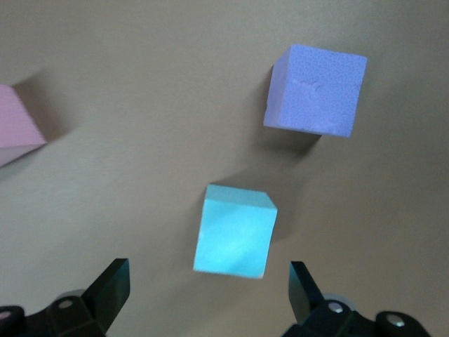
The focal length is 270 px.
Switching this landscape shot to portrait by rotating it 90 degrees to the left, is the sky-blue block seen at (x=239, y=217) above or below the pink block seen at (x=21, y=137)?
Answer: above
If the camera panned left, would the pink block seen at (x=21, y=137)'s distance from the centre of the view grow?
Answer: no
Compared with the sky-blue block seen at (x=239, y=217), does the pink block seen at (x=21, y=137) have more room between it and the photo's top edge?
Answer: no
